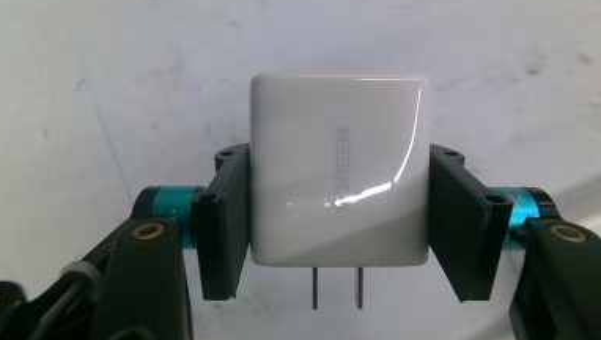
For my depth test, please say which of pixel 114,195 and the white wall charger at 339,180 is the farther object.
Pixel 114,195
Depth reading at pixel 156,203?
8.6 centimeters
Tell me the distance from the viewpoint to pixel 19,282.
17.4 centimeters
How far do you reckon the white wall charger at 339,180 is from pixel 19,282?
18.2 centimeters
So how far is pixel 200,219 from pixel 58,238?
14.7 centimeters
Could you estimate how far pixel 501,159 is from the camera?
18.4 centimeters
